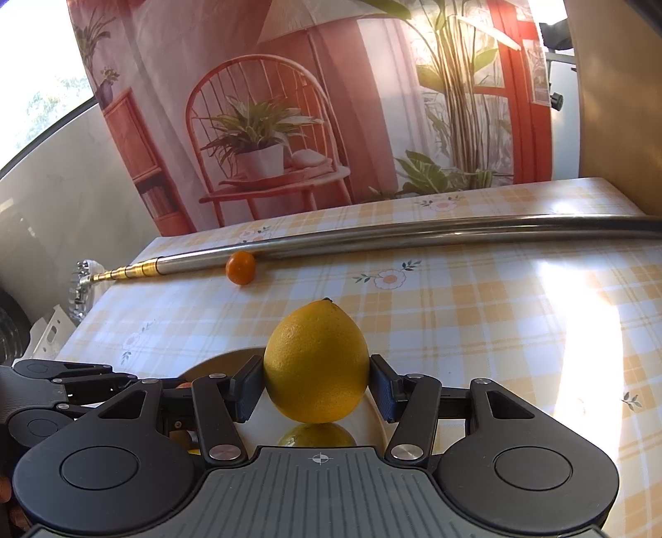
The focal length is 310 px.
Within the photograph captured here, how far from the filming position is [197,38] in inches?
20.81

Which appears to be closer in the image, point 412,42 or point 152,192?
point 412,42

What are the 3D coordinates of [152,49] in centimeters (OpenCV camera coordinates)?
(-44.6, -64.9, 55.6)

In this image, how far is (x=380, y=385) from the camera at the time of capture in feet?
0.366

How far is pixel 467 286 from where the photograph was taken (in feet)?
0.839

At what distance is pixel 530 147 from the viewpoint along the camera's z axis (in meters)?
0.503

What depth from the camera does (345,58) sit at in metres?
0.516

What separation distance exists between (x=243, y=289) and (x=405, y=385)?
0.283 m

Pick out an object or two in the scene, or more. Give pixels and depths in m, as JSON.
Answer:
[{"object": "big yellow lemon", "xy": [317, 364], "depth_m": 0.118}, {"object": "long metal pole", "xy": [414, 238], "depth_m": 0.307}, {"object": "small tangerine", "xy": [240, 268], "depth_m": 0.347}]

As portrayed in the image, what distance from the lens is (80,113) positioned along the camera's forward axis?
832 mm

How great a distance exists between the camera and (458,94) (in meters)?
0.498

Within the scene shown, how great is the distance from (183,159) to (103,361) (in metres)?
0.671

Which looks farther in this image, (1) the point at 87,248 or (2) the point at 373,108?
(1) the point at 87,248

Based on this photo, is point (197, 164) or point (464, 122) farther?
point (197, 164)

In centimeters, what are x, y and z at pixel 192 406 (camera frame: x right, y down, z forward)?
(-3.7, 3.5, 8.2)

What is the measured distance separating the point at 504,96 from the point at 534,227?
1.389 ft

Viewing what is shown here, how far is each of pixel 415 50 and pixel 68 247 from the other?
4.726 ft

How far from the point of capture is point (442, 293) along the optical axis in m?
0.259
